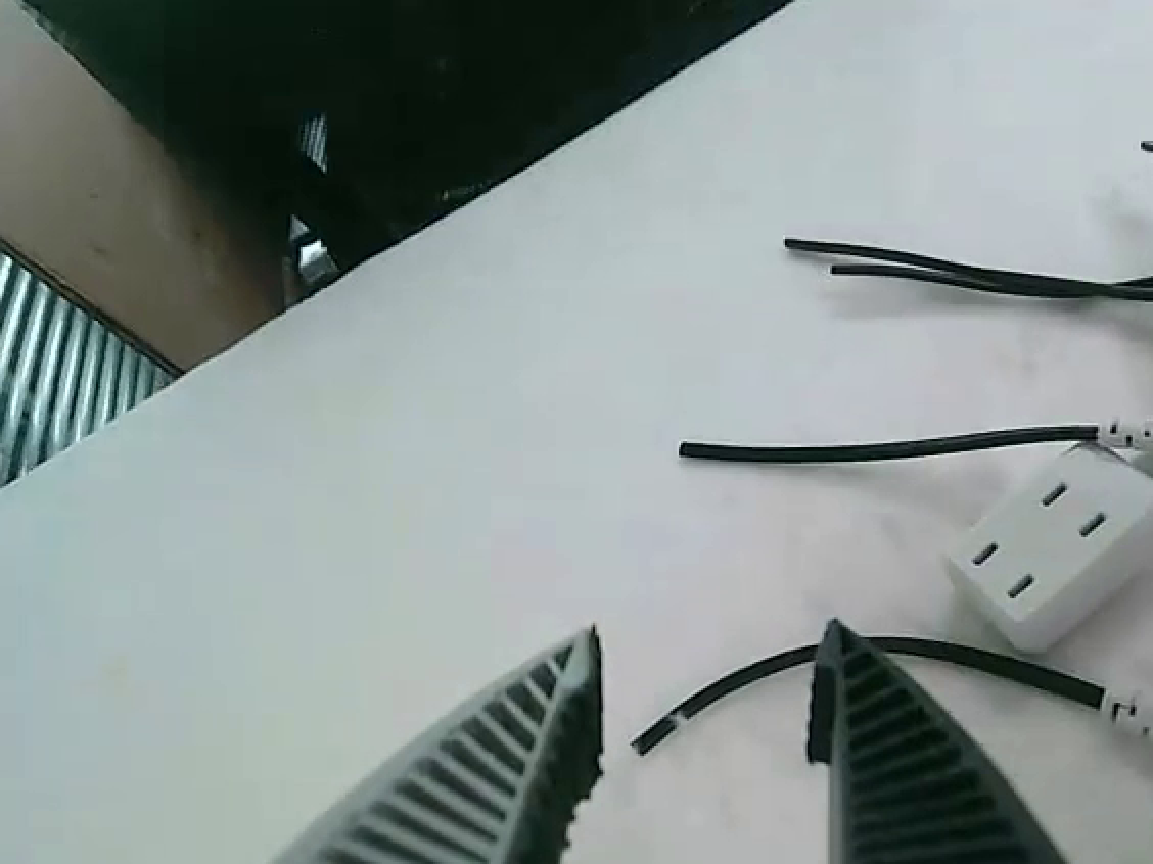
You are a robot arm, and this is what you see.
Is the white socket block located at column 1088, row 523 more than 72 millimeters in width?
No
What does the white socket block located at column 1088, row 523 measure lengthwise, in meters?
About 0.048 meters
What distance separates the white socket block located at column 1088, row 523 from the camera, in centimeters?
About 21.3 centimeters
